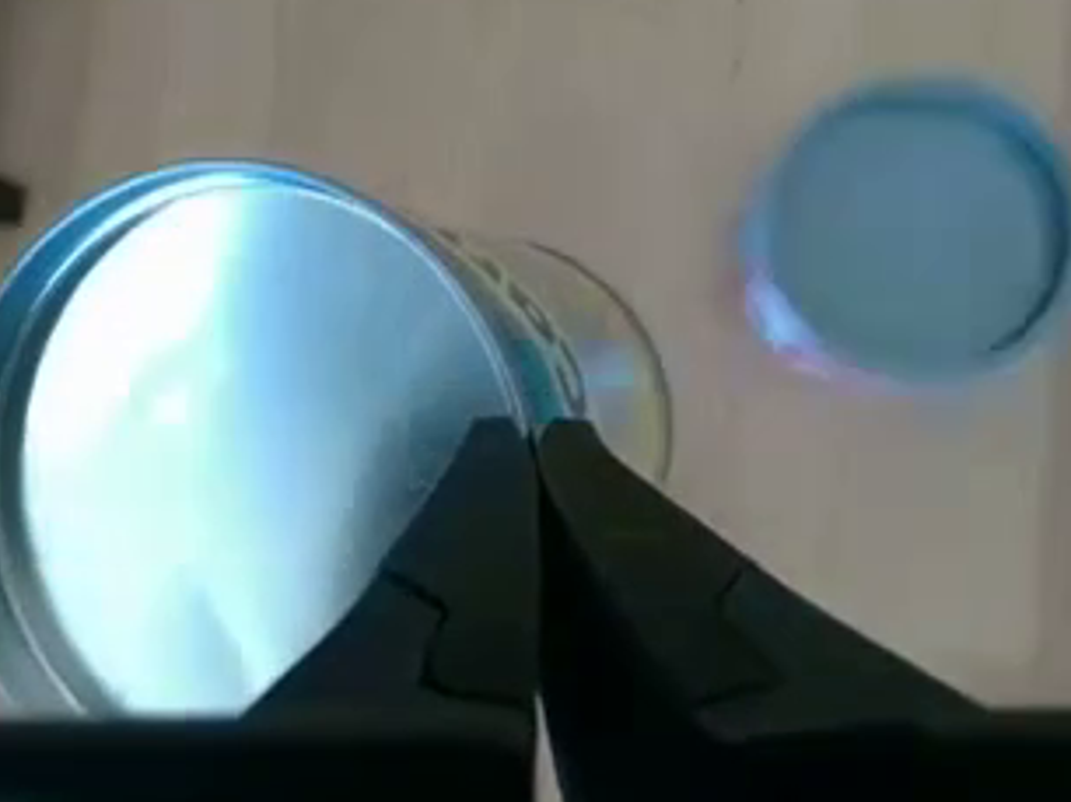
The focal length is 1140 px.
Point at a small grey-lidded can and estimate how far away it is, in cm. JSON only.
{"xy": [911, 246], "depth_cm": 23.8}
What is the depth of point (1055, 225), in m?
0.231
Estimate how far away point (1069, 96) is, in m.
0.262
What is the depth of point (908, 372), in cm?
23.2
